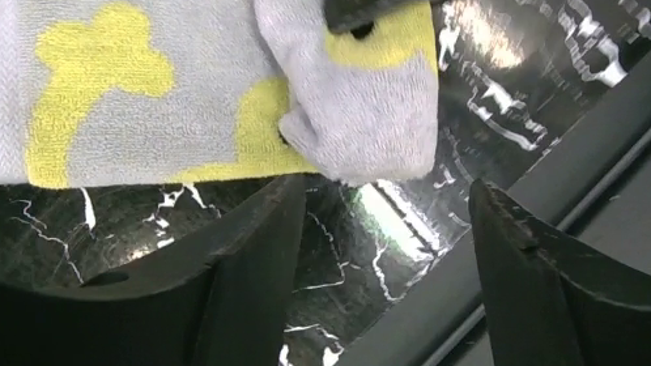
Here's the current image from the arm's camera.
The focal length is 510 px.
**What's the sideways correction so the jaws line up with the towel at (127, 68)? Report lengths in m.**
left: 0.111 m

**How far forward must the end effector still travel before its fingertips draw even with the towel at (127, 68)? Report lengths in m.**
approximately 0.076 m

